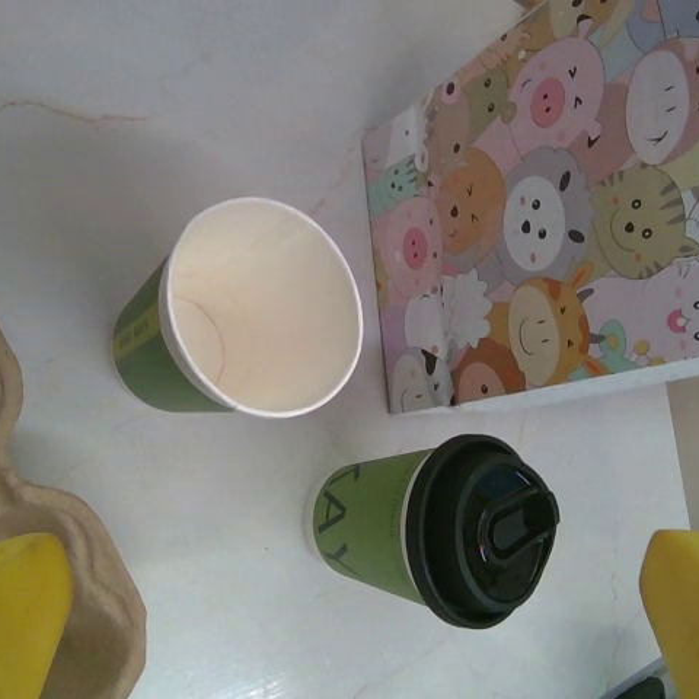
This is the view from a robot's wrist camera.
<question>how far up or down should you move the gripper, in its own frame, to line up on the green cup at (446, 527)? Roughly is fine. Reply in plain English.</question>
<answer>It's 11 cm down in the gripper's frame.</answer>
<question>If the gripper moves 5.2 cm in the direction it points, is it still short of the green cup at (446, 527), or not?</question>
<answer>Yes.</answer>
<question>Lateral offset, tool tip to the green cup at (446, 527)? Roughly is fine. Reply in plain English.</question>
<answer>4 cm to the right, roughly.</answer>
